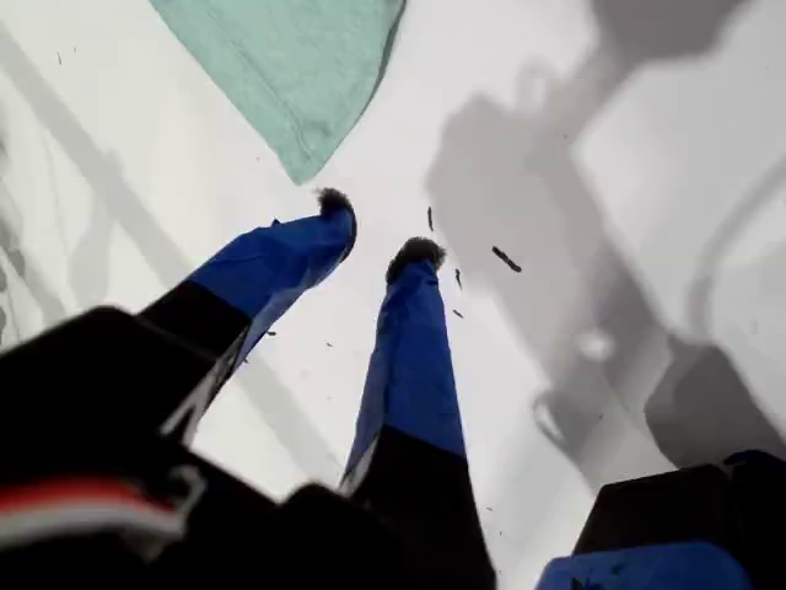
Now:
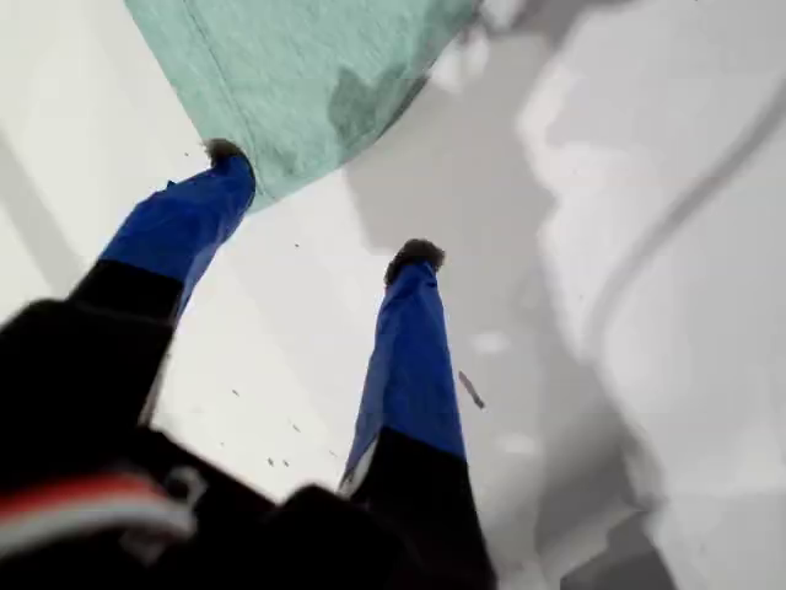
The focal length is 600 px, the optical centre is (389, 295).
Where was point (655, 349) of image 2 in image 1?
[653, 131]
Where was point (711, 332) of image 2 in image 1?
[694, 91]
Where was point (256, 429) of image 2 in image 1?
[351, 367]
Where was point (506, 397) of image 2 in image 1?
[544, 238]
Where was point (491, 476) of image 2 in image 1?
[555, 329]
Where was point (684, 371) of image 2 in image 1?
[686, 140]
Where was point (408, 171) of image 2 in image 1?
[417, 67]
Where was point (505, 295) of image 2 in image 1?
[516, 139]
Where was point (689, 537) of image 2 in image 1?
[758, 319]
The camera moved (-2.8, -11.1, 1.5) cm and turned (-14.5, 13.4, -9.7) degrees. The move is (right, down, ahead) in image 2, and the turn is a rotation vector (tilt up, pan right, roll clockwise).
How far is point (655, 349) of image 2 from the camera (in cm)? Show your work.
In image 1: (653, 131)
Lens distortion: small
Corrected for the turn = (653, 131) rotated by (14.5, -13.4, 9.7) degrees = (552, 11)
Parallax in y = 11 - 349 = -338 px
Pixels from centre = 11 - 295 = -284 px
Depth = (focal length * move down - pixels from centre * move ahead) / parallax = (600 * (-11.1) - (-284) * 1.5) / (-338) = (-6660 - (-426)) / (-338) = -6234 / (-338) = 18.4 cm
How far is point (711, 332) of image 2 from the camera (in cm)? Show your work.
In image 1: (694, 91)
Lens distortion: small
Corrected for the turn = (694, 91) rotated by (14.5, -13.4, 9.7) degrees = (599, -21)
Parallax in y = -21 - 332 = -353 px
Pixels from centre = -21 - 295 = -316 px
Depth = (focal length * move down - pixels from centre * move ahead) / parallax = (600 * (-11.1) - (-316) * 1.5) / (-353) = (-6660 - (-474)) / (-353) = -6186 / (-353) = 17.5 cm
